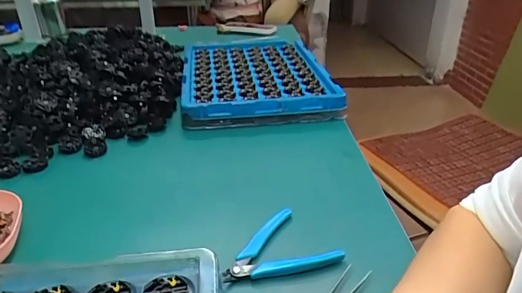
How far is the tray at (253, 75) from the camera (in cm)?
81.3
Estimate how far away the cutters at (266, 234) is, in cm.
39.4
